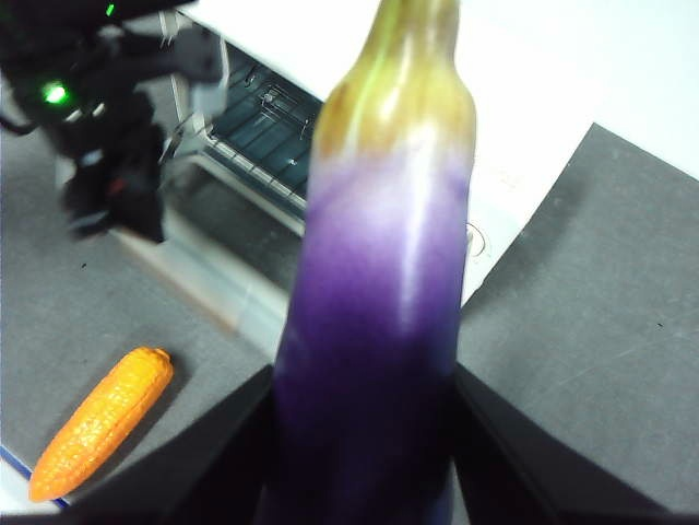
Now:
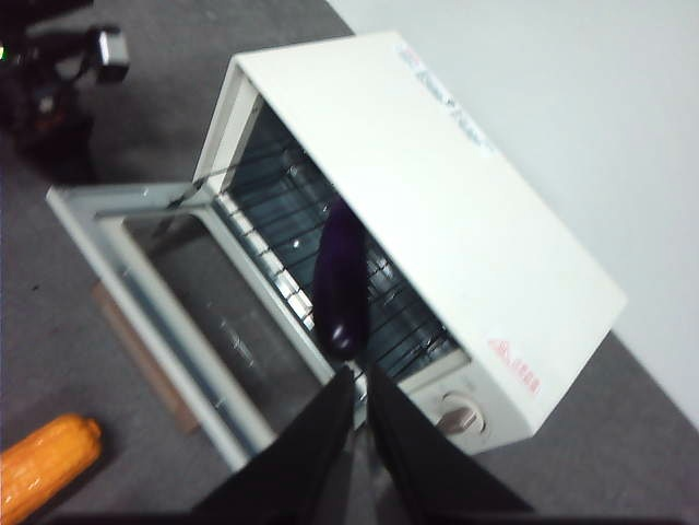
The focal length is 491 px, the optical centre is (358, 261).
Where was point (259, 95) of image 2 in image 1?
[194, 27]
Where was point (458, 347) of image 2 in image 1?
hidden
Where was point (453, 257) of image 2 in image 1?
hidden
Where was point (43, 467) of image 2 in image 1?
[127, 389]
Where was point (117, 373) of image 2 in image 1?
[172, 312]
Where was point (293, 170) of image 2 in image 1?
[268, 96]
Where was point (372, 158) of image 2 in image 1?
[310, 41]
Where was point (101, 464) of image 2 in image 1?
[180, 383]
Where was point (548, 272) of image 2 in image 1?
[517, 88]
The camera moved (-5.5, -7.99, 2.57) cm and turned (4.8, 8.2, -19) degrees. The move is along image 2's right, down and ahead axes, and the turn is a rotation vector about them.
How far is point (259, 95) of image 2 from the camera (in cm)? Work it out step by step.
Match in image 1: (194, 27)
Lens distortion: small
Corrected for the turn = (194, 27) rotated by (-4.8, -8.2, 19) degrees = (203, 14)
Shift in y = 14 - 95 = -81 px
Pixels from centre = 14 - 261 = -247 px
Depth = (focal length * move down - pixels from centre * move ahead) / shift = (491 * (-7.99) - (-247) * 2.57) / (-81) = (-3923.09 - (-634.79)) / (-81) = -3288.3 / (-81) = 40.6 cm
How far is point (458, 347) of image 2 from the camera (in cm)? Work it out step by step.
Match in image 1: hidden, so can't triangulate
Depth ~ 36.8 cm
